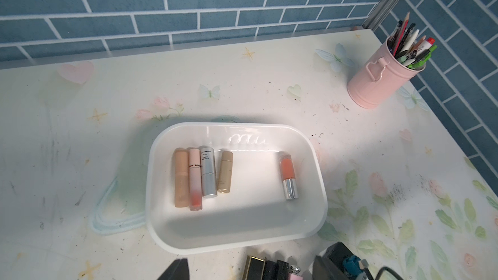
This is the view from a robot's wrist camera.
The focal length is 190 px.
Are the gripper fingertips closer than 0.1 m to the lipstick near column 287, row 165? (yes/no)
No
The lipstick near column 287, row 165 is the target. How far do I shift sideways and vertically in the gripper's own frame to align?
0.067 m right, 0.085 m down
